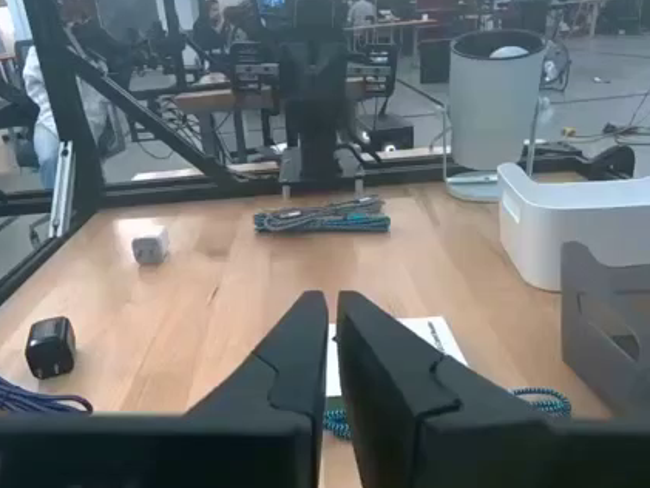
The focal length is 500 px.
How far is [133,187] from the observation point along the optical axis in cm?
75.8

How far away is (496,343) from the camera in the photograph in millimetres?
398

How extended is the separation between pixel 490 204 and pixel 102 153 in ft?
1.92

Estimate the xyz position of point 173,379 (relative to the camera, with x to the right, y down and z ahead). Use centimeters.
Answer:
(-11.5, 10.2, 37.1)

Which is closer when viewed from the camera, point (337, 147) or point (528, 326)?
point (528, 326)

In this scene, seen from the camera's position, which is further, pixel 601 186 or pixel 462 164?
pixel 462 164

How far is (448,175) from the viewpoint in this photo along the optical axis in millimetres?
719

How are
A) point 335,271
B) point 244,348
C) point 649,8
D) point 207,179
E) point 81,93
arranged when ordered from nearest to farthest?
point 244,348 → point 335,271 → point 81,93 → point 207,179 → point 649,8

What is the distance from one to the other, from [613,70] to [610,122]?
103.8 cm

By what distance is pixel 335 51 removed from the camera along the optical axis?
1.829 feet

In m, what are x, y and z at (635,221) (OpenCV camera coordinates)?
(0.244, -0.018, 0.420)

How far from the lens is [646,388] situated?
0.29 m

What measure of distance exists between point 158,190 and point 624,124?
4.36 meters

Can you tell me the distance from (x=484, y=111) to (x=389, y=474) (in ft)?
1.97

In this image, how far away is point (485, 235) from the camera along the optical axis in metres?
0.58

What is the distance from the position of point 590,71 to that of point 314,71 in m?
5.29

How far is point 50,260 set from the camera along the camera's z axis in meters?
0.59

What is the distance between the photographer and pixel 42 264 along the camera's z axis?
1.879 ft

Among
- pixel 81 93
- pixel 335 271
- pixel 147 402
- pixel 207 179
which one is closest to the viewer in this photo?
pixel 147 402

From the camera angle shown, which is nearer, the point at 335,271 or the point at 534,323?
the point at 534,323

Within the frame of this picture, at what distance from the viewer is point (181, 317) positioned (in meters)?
0.45

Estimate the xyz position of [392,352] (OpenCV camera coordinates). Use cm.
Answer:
(1.0, 1.7, 7.9)

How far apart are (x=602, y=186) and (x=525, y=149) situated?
0.511 feet
